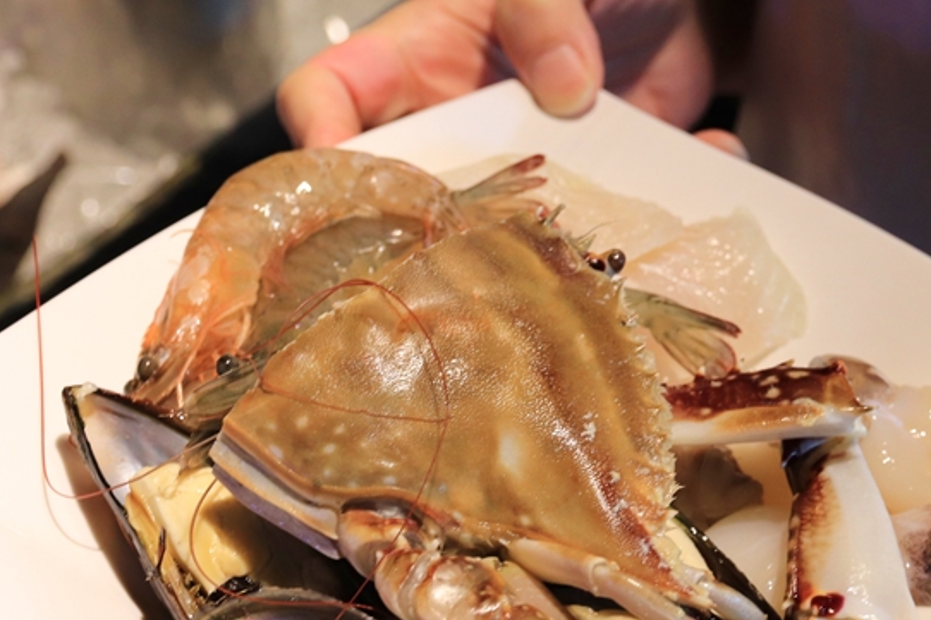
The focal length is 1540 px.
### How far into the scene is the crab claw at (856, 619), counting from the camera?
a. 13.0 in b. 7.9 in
a.

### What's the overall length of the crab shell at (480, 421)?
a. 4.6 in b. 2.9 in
a.

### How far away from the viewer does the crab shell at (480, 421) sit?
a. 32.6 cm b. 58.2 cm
a.

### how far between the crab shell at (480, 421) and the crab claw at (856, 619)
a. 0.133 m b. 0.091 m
b.

